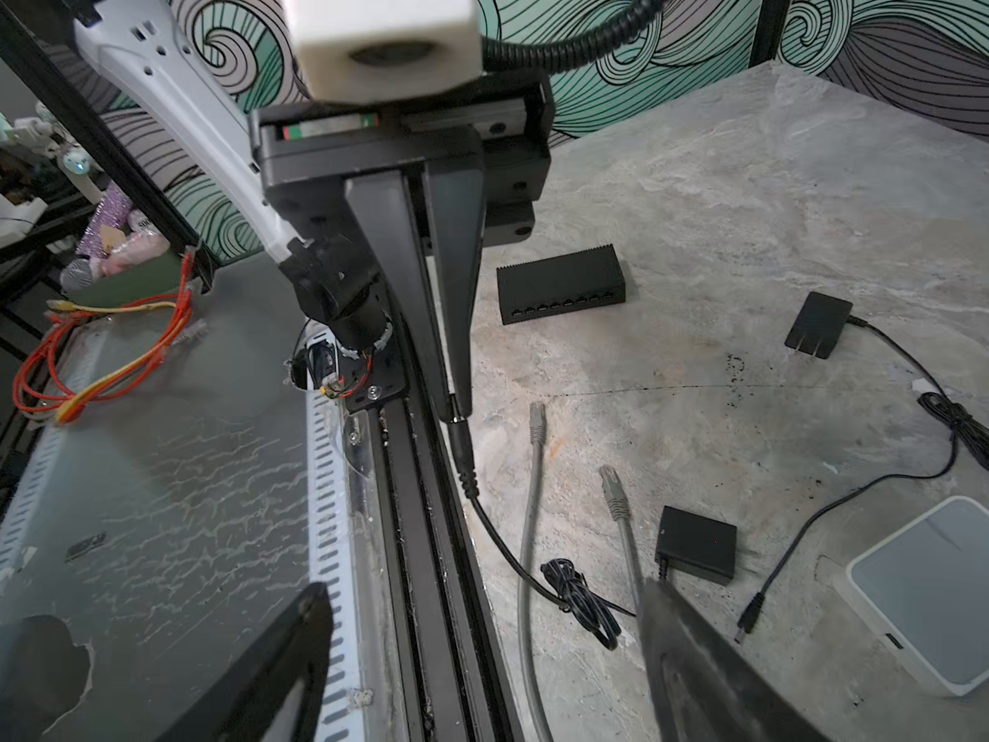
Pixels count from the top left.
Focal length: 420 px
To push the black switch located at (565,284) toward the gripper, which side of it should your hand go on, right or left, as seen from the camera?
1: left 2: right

2: right

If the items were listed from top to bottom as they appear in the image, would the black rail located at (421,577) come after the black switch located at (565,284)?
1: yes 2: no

1: yes

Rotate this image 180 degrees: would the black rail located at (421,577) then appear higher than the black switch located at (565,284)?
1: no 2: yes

2: yes

